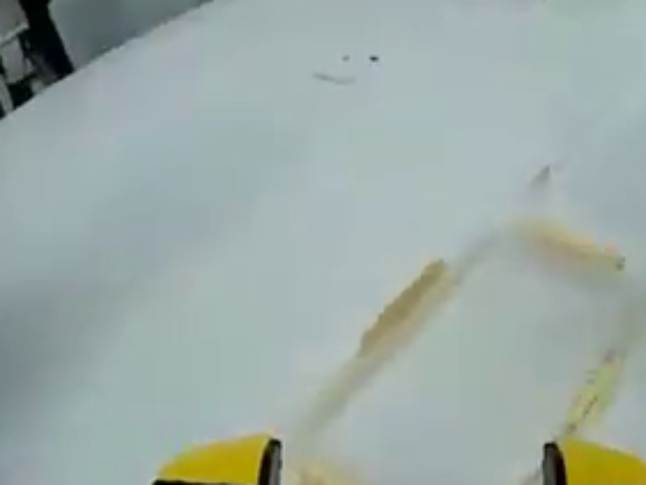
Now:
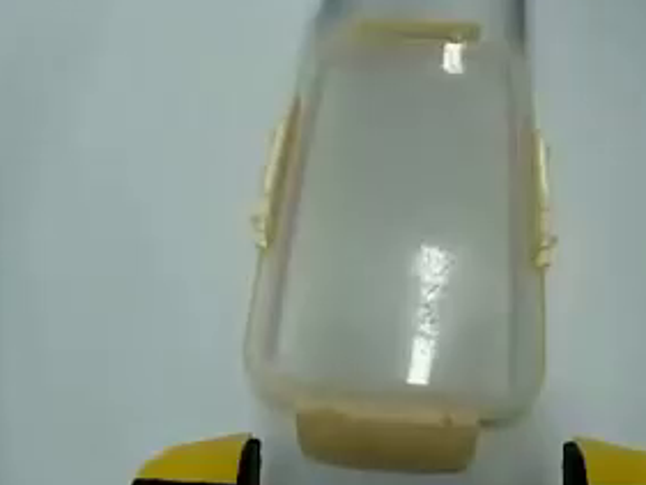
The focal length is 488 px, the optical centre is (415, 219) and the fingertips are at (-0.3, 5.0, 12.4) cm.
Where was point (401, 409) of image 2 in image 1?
out of view
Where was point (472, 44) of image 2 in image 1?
[613, 271]
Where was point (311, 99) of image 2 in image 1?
[462, 267]
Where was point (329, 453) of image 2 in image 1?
out of view
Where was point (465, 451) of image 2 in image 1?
out of view
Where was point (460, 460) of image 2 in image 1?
out of view
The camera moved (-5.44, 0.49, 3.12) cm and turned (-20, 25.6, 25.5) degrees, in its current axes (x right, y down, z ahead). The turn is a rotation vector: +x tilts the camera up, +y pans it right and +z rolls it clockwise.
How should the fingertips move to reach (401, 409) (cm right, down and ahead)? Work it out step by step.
In image 1: out of view, so can't triangulate
Estimated depth ≈ 16.8 cm
Right of the camera ≈ -0.5 cm
Down from the camera ≈ 6.9 cm
Offset = (right, down, depth) - fingertips = (-0.5, 6.9, 16.8) - (-0.3, 5.0, 12.4) = (-0.2, 1.9, 4.4) cm
If I closed now, would that point be between the fingertips? no
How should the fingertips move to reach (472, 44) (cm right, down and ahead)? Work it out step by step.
In image 1: (613, 271)
Lens distortion: too large to triangulate
Estimated depth ≈ 24.2 cm
Right of the camera ≈ 3.0 cm
Down from the camera ≈ -9.1 cm
Offset = (right, down, depth) - fingertips = (3.0, -9.1, 24.2) - (-0.3, 5.0, 12.4) = (3.3, -14.1, 11.8) cm
If I closed now, would that point be between the fingertips? no
